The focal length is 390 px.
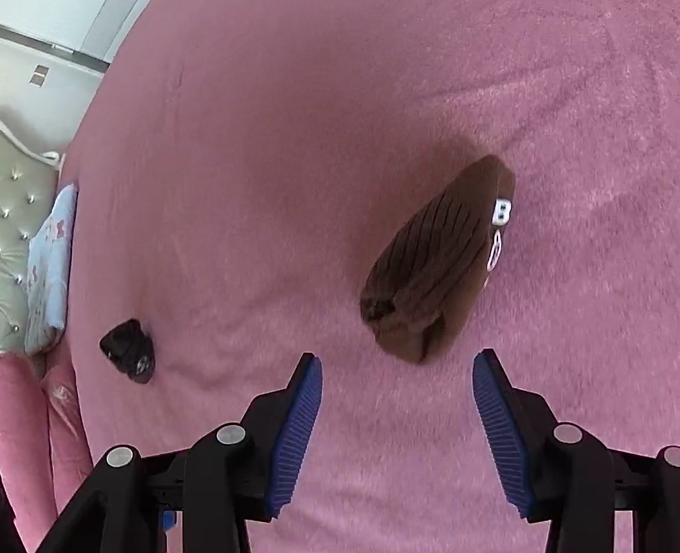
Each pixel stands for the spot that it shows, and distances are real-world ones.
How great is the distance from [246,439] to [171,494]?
2.3 centimetres

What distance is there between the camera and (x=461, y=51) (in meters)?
0.175

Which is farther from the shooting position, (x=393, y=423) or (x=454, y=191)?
(x=393, y=423)

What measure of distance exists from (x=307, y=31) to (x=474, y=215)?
233 millimetres

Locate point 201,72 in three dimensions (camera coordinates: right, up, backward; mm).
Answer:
(-175, 241, -402)

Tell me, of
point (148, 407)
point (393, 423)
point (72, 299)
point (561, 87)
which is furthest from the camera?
point (72, 299)

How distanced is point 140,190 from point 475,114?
1.516 ft

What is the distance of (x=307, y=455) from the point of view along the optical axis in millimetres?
219

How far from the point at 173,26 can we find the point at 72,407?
82.7 centimetres

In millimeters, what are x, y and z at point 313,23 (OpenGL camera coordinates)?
(-28, 203, -266)

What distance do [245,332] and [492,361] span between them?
19.8cm

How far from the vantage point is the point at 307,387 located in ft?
0.353

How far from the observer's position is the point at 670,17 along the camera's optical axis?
0.322ft

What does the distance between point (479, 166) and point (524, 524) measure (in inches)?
6.09

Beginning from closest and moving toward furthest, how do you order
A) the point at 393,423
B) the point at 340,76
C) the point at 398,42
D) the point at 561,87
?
the point at 561,87
the point at 393,423
the point at 398,42
the point at 340,76

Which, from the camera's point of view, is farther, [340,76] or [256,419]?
[340,76]

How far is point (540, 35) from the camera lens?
5.71 inches

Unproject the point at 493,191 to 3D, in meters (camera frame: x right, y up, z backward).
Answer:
(0.057, 0.032, -0.135)

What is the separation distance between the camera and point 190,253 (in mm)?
340

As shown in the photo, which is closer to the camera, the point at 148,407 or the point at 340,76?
the point at 340,76

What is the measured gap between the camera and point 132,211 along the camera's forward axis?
0.490 m

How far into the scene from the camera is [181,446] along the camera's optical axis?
338mm

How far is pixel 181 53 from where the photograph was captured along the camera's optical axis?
0.483 m
